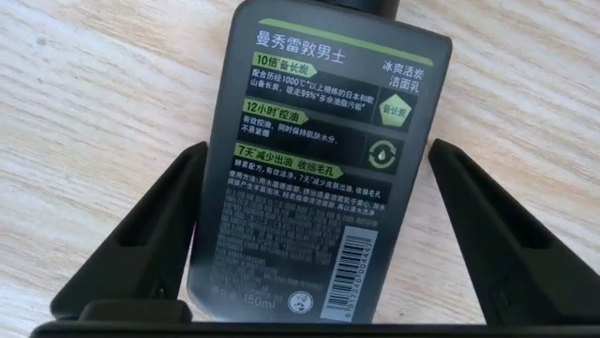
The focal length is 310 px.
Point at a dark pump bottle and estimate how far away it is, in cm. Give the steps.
Pixel: (334, 70)
Opposite edges: (210, 143), (413, 179)
Apparent size = √((413 - 210)² + (179 - 143)²) = 206 px
Actual size ≈ 6.1 cm
Depth = focal length · actual size / apparent size = 310 · 6.1 / 206 = 9.2 cm
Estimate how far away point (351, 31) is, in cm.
8.3
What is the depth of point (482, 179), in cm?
9.9
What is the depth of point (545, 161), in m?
0.13
